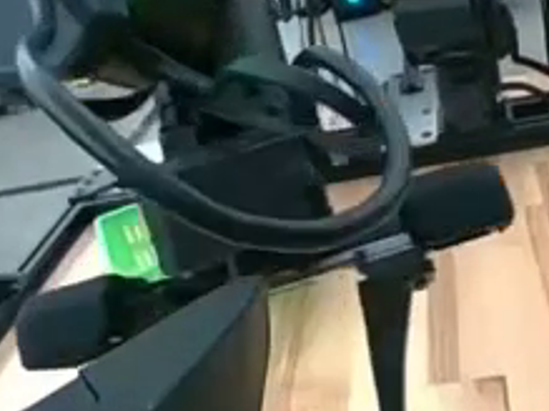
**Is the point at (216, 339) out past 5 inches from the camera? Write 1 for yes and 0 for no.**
0

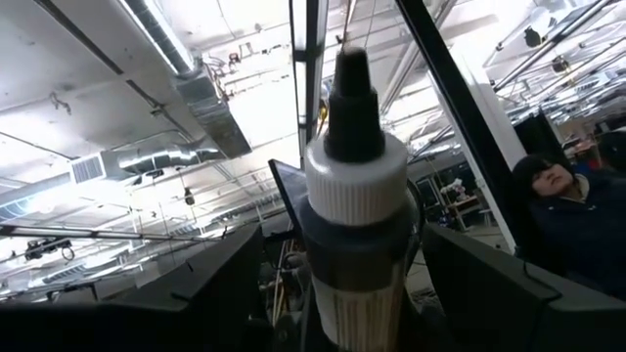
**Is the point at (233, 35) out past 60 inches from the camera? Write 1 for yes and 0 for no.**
1

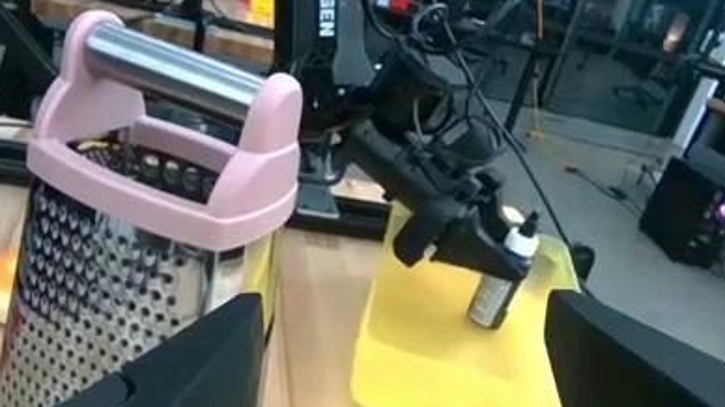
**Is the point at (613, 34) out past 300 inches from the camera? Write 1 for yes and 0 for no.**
0

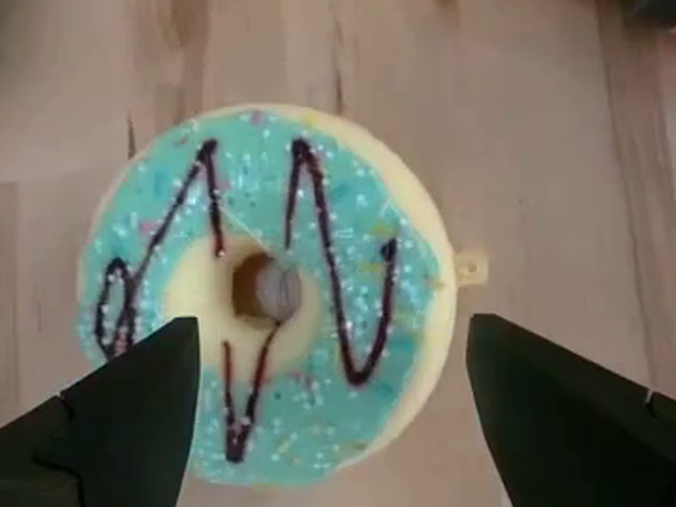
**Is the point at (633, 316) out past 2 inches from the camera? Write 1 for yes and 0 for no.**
1

